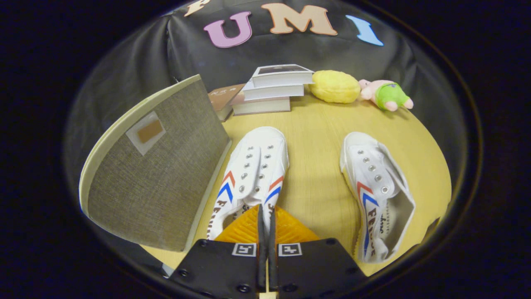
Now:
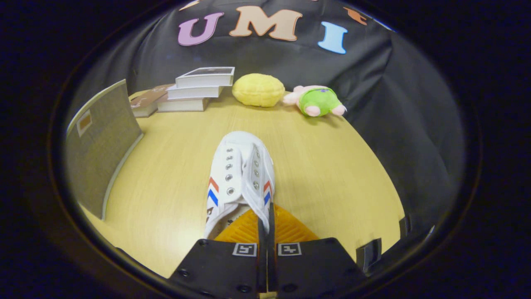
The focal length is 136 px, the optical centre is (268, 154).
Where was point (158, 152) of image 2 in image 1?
hidden
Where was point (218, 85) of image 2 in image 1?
[301, 83]
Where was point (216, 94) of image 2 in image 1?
[302, 93]
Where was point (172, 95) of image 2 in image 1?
[250, 95]
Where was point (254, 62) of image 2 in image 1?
[310, 59]
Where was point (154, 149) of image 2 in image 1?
hidden
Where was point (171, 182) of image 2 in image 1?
[295, 191]
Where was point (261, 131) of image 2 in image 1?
[359, 129]
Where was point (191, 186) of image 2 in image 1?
[322, 193]
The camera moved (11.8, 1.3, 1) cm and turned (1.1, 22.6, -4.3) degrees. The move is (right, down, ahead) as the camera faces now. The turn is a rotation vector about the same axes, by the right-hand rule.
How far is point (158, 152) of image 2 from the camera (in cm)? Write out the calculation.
Same point in image 1: hidden, so can't triangulate
Depth ≈ 21.0 cm
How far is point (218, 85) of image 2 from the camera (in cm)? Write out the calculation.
Same point in image 1: (301, 83)
Lens distortion: too large to triangulate
Depth ≈ 32.6 cm
